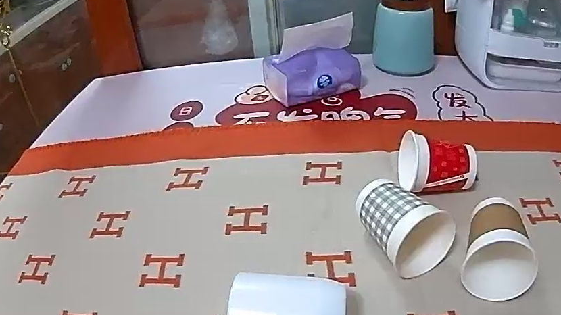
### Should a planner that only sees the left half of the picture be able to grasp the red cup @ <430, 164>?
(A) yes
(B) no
(B)

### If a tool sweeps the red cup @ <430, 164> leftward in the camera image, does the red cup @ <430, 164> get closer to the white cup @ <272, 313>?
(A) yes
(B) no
(A)

